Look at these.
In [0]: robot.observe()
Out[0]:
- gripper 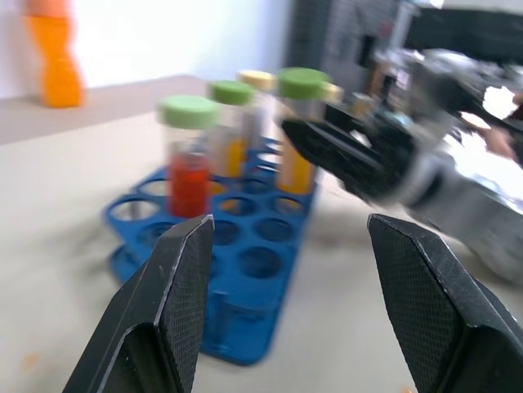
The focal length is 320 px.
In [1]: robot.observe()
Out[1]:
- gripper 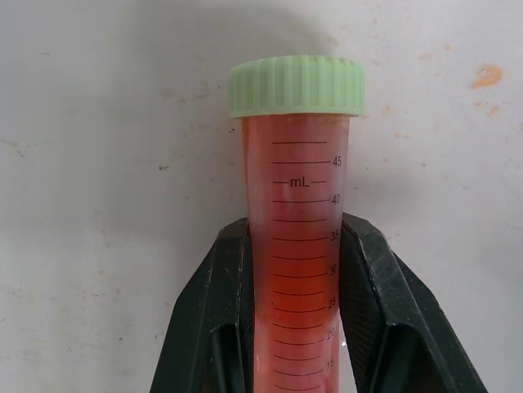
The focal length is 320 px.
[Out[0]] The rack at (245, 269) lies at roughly 19.3cm from the camera.
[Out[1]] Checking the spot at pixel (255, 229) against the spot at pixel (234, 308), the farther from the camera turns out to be the spot at pixel (255, 229).
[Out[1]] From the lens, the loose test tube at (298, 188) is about 7.7cm away.
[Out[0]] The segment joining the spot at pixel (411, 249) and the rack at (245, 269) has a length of 13.0cm.
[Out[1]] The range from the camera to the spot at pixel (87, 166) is 10.3cm.
